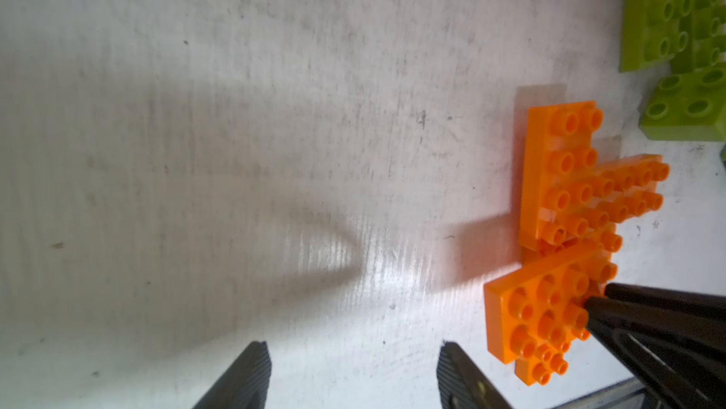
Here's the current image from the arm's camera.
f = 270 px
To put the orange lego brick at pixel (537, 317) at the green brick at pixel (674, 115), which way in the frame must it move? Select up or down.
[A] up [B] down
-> A
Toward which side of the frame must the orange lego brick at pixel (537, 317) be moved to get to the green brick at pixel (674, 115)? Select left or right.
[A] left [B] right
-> B
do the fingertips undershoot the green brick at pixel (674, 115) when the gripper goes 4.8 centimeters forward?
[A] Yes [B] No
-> A
